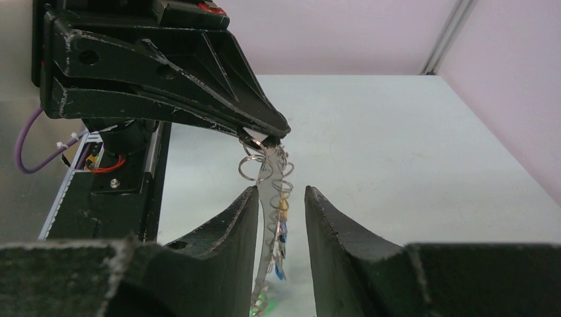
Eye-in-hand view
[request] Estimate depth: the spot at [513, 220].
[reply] 487 mm.
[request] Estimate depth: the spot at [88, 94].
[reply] 136 mm.
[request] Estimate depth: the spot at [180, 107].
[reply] 159 mm.
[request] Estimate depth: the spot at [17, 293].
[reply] 31 mm.
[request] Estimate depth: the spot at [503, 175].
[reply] 557 mm.
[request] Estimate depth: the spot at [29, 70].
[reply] 135 mm.
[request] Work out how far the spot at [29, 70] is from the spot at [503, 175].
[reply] 704 mm.
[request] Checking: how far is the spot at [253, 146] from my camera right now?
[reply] 175 mm.
